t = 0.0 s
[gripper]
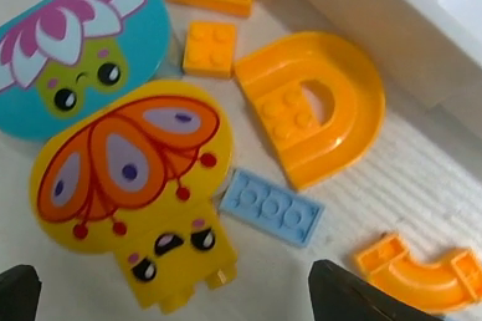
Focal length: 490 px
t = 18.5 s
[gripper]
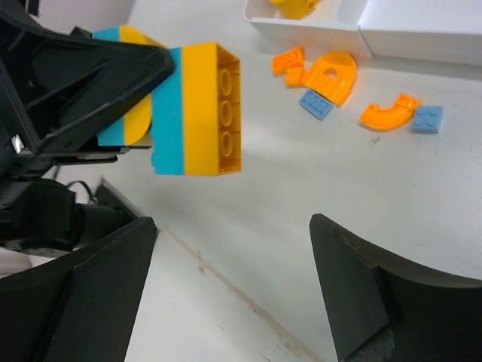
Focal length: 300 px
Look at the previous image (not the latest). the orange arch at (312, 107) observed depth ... 16.1 cm
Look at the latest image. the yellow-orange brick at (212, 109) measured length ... 6.3 cm
